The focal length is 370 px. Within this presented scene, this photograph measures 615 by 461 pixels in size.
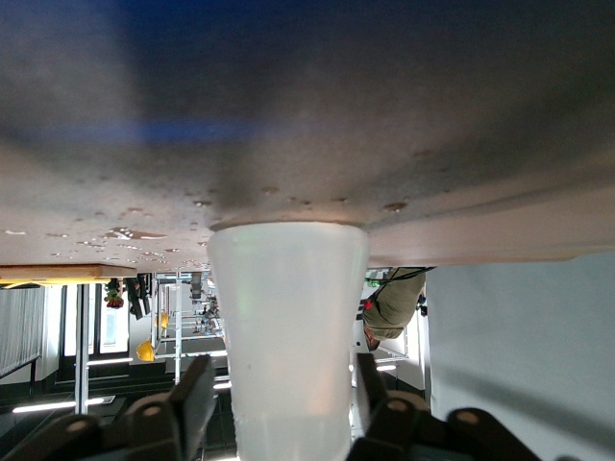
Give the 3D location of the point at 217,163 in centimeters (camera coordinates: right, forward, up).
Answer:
(-1.5, 6.3, 1.1)

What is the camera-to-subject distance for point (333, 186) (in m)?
0.080

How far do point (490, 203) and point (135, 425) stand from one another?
0.392 ft

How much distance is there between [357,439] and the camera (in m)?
0.091

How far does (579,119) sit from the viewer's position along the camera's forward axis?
47mm

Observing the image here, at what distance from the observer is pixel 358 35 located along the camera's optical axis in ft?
0.099

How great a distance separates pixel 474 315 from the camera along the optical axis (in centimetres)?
184.5

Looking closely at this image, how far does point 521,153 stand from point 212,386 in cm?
14.0

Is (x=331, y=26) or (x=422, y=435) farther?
(x=422, y=435)

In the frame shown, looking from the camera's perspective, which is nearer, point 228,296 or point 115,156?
point 115,156

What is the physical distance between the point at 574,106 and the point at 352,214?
7.8cm

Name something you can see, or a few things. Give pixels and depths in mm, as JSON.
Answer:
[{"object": "bottle", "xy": [288, 336], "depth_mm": 133}]

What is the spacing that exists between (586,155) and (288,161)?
5.0cm

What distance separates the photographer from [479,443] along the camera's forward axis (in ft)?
0.308

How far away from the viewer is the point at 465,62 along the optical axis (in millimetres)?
34

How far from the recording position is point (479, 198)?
9.7 centimetres

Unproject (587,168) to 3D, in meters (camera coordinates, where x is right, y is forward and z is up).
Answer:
(0.053, 0.070, 0.012)

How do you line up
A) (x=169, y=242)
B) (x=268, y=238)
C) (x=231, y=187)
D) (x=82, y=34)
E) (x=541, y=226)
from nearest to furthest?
(x=82, y=34)
(x=231, y=187)
(x=268, y=238)
(x=541, y=226)
(x=169, y=242)
